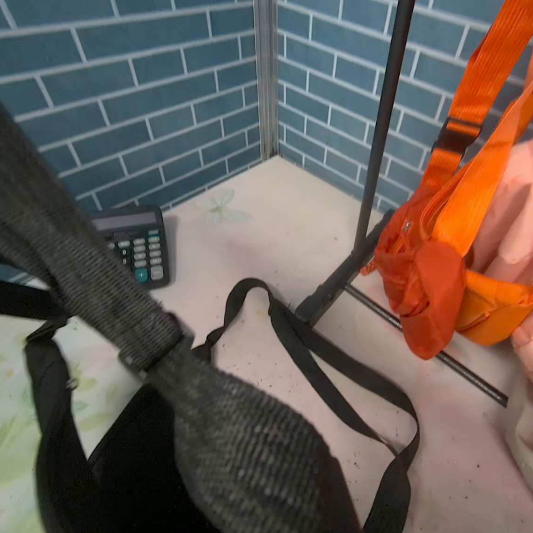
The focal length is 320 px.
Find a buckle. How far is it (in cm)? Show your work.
Position in the image: (454, 141)
Endpoints: (440, 132), (474, 141)
Size in pixels = sqrt((474 - 440)^2 + (141 - 132)^2) = 35 px
True size: about 3.7 cm
Depth = focal length * true size / size in pixels = 320 * 3.7 / 35 = 33.8 cm
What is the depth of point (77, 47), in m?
0.420
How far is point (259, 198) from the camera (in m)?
0.643
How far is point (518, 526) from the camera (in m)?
0.333
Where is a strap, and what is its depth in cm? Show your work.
Position in the image: (498, 53)
Endpoints: (461, 80), (495, 98)
Size in pixels = sqrt((495 - 461)^2 + (98 - 80)^2) = 38 px
True size: about 3.7 cm
Depth = focal length * true size / size in pixels = 320 * 3.7 / 38 = 31.2 cm
